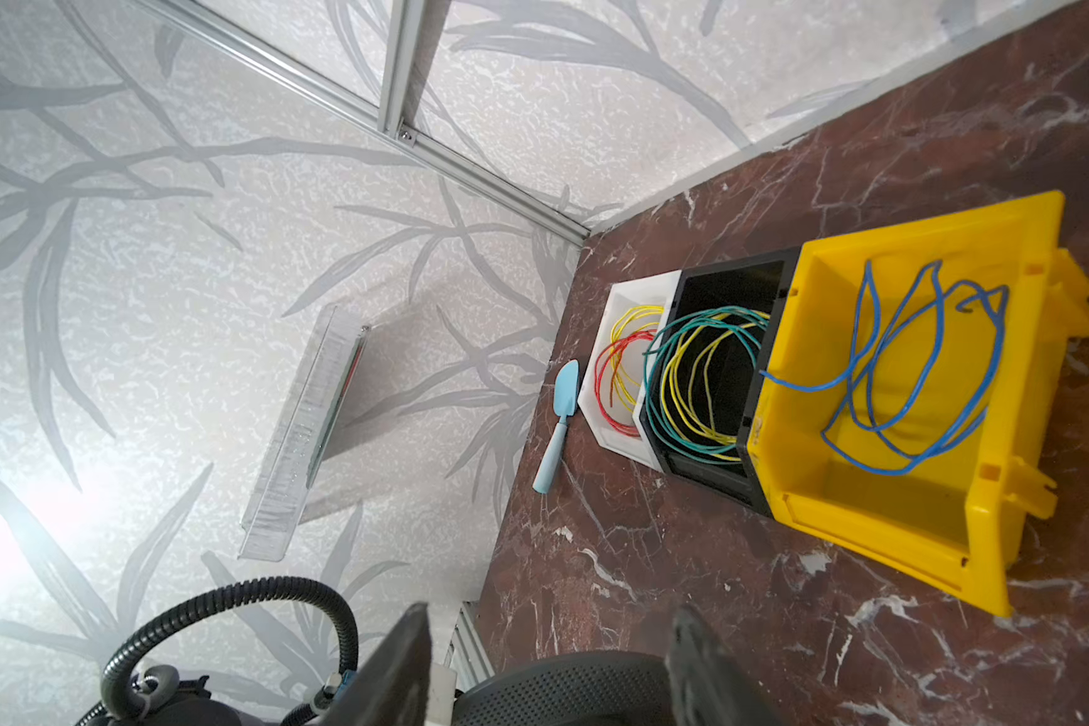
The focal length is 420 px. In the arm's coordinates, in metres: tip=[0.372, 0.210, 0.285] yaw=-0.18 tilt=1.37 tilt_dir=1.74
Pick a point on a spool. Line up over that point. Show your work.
Spool: at (564, 698)
Spot straight below the gripper: (1032, 692)
Gap right in the picture ≈ -0.151 m
Gap up in the picture ≈ 0.003 m
Picture right, in the arm's axes = (cos(yaw), sin(yaw)) = (cos(-0.18), sin(-0.18)) = (0.984, -0.179)
Picture up, in the arm's axes = (-sin(yaw), cos(yaw)) = (0.179, 0.984)
Move = gap right * picture right + gap up * picture up = -0.151 * (0.984, -0.179) + 0.003 * (0.179, 0.984) = (-0.148, 0.030) m
Target = tip + move = (0.372, 0.210) + (-0.148, 0.030) = (0.224, 0.240) m
Distance to move = sqrt((-0.148)^2 + 0.030^2) = 0.151 m
Lined up to begin with (within 0.02 m)? 0.151 >= 0.02, so no
